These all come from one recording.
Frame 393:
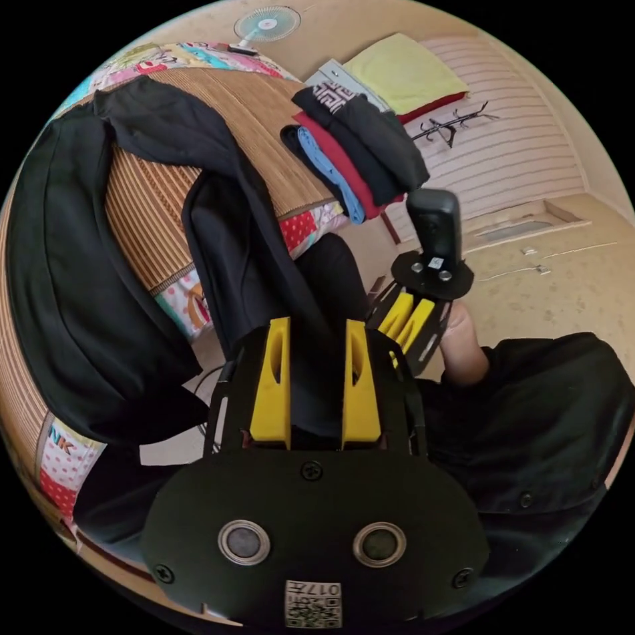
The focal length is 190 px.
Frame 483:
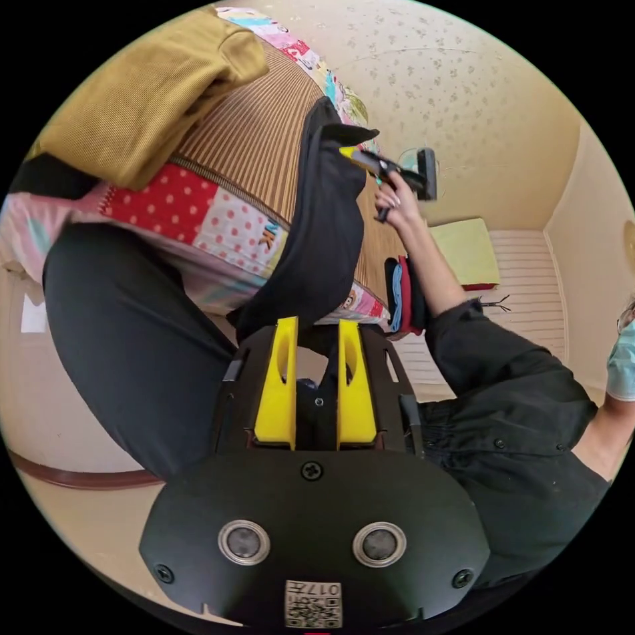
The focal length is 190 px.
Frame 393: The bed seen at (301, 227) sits 16 inches from the camera.
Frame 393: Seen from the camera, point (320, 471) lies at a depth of 2 inches.
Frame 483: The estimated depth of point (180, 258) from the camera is 9 inches.
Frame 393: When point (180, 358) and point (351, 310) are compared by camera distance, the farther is point (351, 310).
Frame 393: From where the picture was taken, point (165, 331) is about 8 inches away.
